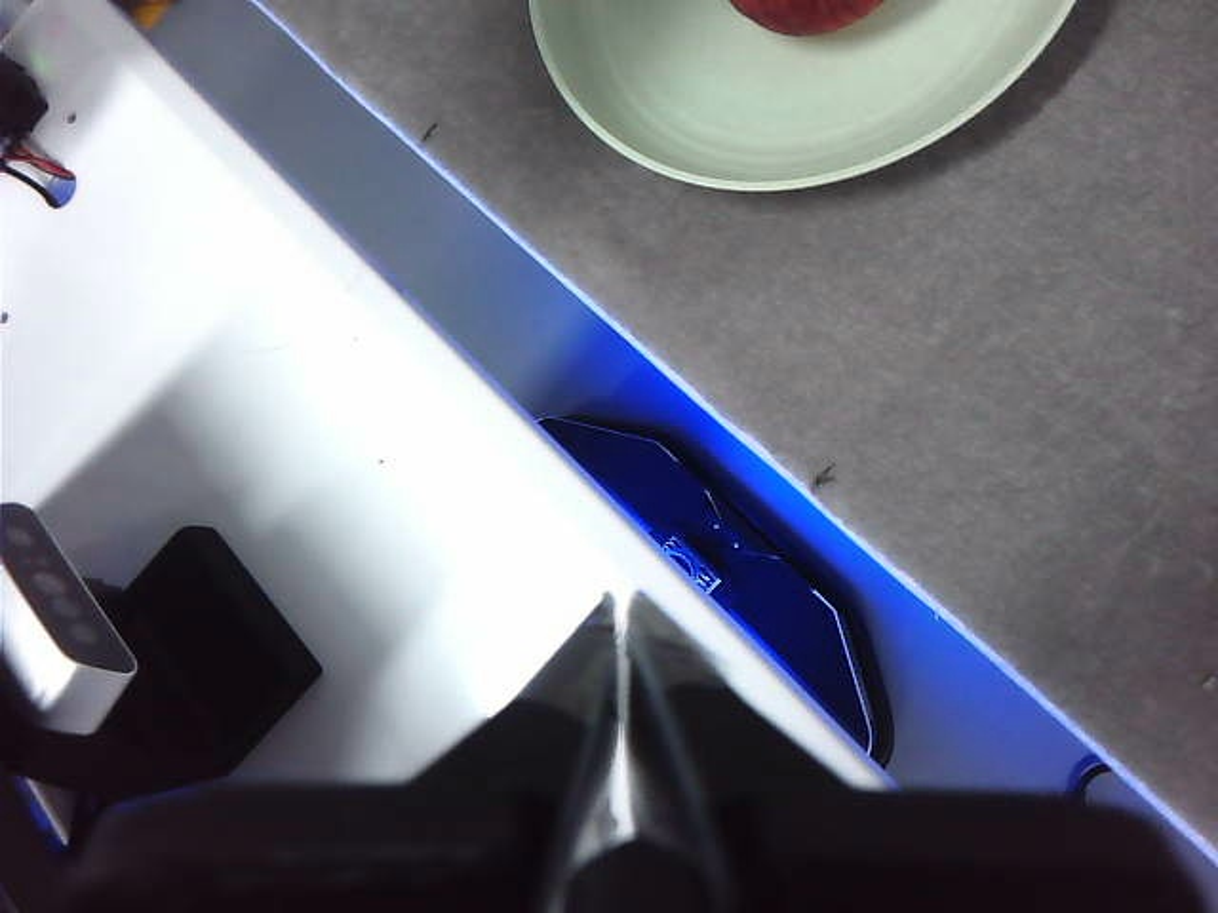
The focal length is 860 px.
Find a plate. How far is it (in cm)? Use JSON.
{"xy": [726, 103], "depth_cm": 32.3}
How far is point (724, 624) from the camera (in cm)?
29.9
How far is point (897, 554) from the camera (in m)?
0.286
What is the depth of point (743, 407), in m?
0.309
